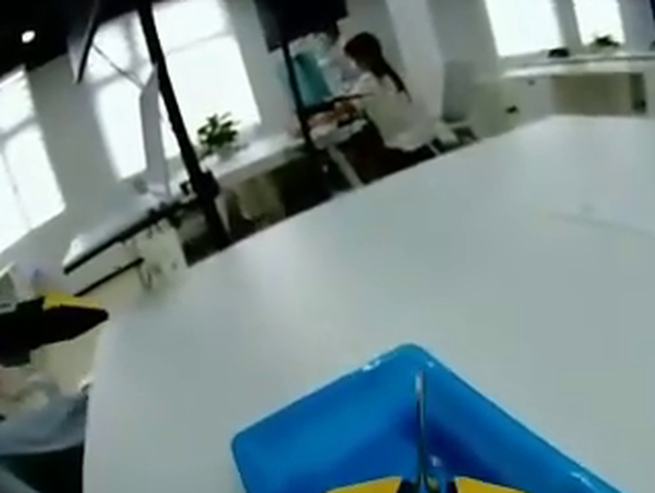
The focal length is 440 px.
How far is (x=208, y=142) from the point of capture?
305.5 cm

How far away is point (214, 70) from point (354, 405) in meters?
4.446

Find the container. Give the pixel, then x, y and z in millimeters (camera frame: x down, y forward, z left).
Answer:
[356, 450], at (121, 239, -13)

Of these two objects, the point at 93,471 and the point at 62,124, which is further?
the point at 62,124

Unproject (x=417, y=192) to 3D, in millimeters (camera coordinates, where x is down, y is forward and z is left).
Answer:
(-92, 713, -150)

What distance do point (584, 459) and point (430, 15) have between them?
403.7 cm

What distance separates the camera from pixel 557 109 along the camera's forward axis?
2.645 m

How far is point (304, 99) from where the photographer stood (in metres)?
1.880

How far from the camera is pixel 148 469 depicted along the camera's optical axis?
0.951 feet

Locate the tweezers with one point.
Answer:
(419, 442)

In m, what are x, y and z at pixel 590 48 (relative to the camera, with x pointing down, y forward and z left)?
(-2.566, 4.260, -3.109)

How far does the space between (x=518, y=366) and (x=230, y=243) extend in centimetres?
80.5

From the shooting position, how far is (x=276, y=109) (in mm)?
4400

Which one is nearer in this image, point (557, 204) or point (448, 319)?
point (448, 319)

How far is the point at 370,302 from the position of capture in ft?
1.366

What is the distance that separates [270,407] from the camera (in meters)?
0.318

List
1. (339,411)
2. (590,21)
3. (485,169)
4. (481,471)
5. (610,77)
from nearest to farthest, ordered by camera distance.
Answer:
(481,471) → (339,411) → (485,169) → (610,77) → (590,21)

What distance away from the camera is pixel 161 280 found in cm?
64.7

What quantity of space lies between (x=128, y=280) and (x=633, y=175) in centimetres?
411.3
